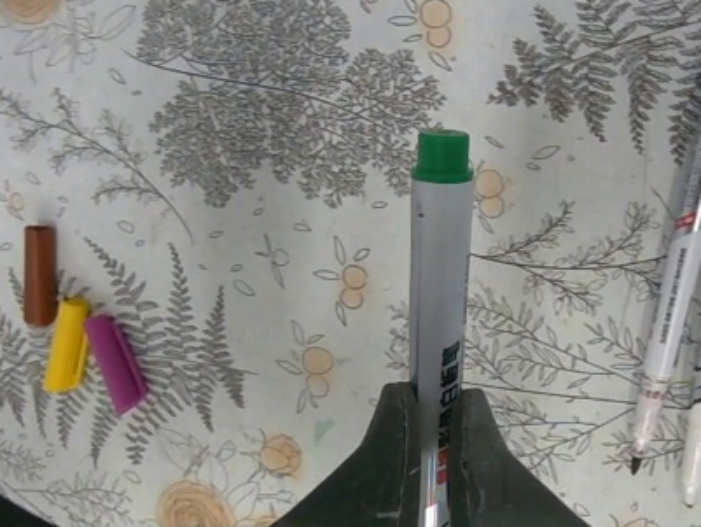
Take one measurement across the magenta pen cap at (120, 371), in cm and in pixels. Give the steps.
True size ≈ 4.0 cm
Edges: (99, 316), (134, 405)
Size in pixels = sqrt((134 - 99)^2 + (405 - 316)^2) = 96 px
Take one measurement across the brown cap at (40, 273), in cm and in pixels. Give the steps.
True size ≈ 4.2 cm
Edges: (40, 226), (40, 326)
Size in pixels = 326 - 226 = 100 px
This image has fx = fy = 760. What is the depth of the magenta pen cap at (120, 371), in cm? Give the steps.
Distance from the camera = focal length * true size / size in pixels = 760 * 4.0 / 96 = 31.7 cm
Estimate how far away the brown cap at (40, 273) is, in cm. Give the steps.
Distance from the camera = focal length * true size / size in pixels = 760 * 4.2 / 100 = 31.9 cm
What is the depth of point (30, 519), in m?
0.169
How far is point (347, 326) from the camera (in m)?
0.283
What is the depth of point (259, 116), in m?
0.281
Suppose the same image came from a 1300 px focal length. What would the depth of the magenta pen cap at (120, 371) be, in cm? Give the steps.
Distance from the camera = focal length * true size / size in pixels = 1300 * 4.0 / 96 = 54.2 cm
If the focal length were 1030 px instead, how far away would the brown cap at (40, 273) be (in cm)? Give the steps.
Distance from the camera = focal length * true size / size in pixels = 1030 * 4.2 / 100 = 43.3 cm
